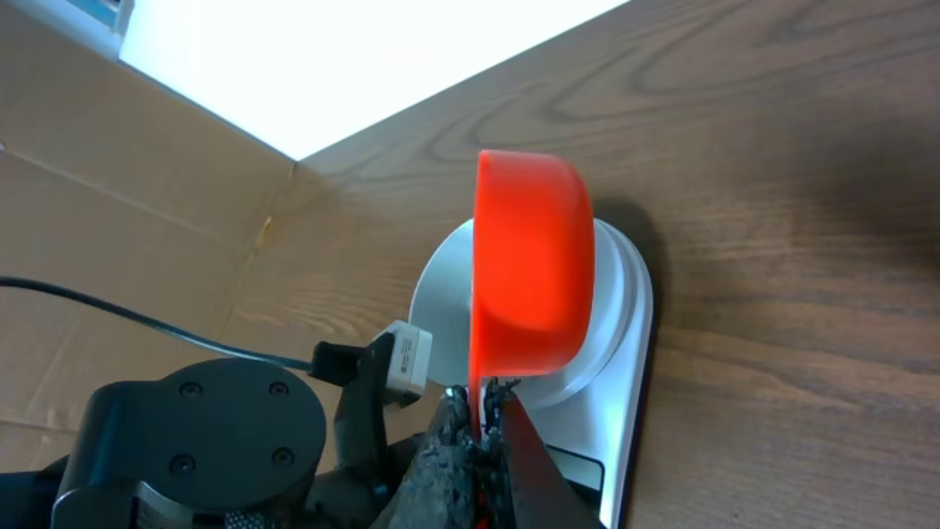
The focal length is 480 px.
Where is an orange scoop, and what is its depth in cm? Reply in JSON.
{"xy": [533, 218], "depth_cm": 9.4}
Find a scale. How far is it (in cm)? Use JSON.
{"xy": [579, 401], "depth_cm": 28.7}
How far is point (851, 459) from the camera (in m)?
0.207
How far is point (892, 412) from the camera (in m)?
0.204
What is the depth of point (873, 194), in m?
0.242
